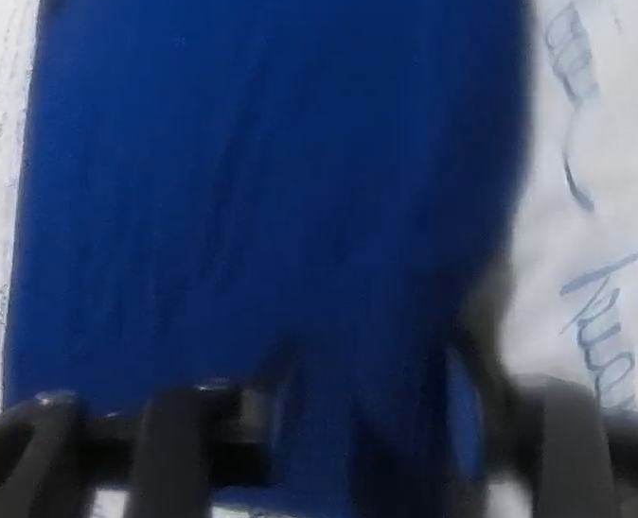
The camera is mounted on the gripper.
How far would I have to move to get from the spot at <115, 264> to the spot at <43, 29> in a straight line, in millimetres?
277 mm.
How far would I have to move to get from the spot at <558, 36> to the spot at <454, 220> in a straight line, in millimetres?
49 mm.
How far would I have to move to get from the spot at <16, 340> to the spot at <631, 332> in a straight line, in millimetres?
394 mm.
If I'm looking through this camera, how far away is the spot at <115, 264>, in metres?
0.315 m.
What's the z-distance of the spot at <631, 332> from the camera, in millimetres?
128 mm.
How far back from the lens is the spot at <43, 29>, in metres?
0.492 m.
